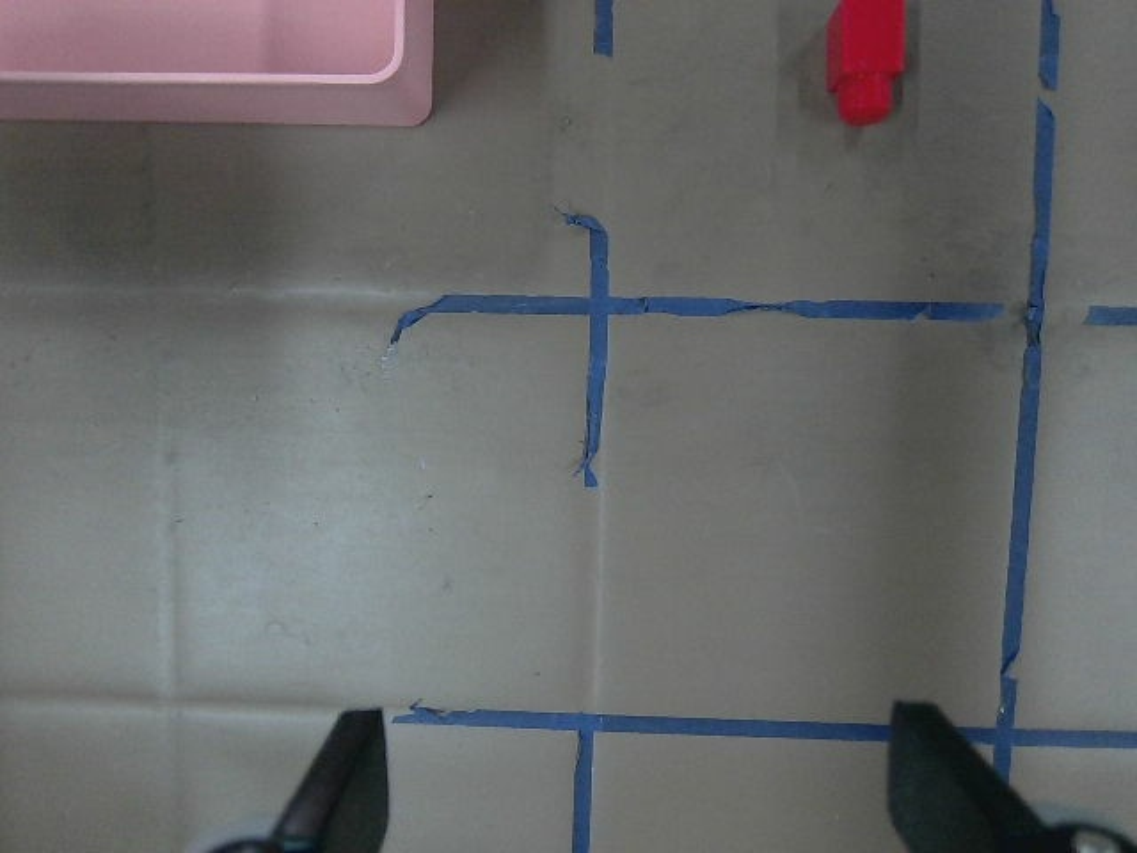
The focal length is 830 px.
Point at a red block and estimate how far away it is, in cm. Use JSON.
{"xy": [871, 84], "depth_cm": 41.7}
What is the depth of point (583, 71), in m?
0.451
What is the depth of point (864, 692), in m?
0.476
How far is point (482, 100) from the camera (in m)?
0.454
